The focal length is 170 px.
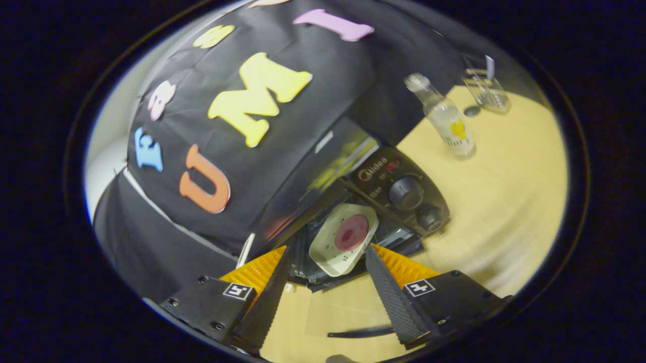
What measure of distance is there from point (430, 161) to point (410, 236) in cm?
21.0

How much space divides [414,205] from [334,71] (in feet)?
1.600

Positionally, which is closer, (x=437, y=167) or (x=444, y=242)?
(x=444, y=242)

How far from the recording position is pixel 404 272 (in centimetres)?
8.8

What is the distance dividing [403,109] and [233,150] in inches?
24.09

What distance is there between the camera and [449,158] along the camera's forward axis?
259 mm

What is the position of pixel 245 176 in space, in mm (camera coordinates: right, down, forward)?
(-293, -40, 557)

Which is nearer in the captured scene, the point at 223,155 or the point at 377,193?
the point at 377,193

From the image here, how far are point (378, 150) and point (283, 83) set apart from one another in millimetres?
464

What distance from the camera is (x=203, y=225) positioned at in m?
0.671

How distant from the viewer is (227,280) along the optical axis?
0.076 metres

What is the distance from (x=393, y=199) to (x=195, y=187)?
2.556ft

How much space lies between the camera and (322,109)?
0.454m

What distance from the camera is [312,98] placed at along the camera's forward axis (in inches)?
17.20

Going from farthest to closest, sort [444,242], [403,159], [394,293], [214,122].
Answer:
[214,122] > [444,242] > [403,159] > [394,293]

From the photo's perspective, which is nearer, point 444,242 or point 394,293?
point 394,293

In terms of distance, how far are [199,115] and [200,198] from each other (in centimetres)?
42.4

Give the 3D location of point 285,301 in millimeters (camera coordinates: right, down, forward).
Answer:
(-112, 391, 351)

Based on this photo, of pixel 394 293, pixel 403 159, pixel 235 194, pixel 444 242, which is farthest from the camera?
pixel 235 194

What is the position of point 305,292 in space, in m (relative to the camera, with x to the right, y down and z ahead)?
(-0.047, 0.314, 0.333)

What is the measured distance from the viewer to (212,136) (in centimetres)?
46.7

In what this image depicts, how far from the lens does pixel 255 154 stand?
1.708 ft

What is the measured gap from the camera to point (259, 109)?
0.438 meters
